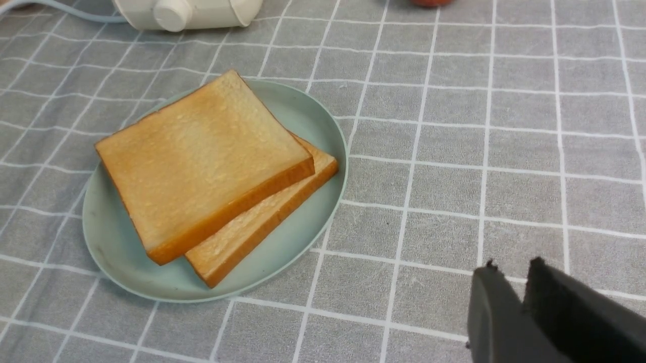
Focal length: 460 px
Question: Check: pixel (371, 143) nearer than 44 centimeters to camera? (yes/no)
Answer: Yes.

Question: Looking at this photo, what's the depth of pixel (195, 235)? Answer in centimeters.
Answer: ~27 centimeters.

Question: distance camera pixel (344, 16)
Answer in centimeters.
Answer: ~43 centimeters.

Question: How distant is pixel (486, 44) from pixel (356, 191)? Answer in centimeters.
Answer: ~18 centimeters.

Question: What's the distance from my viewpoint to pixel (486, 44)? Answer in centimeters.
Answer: ~38 centimeters.

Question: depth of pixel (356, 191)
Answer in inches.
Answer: ~12 inches.

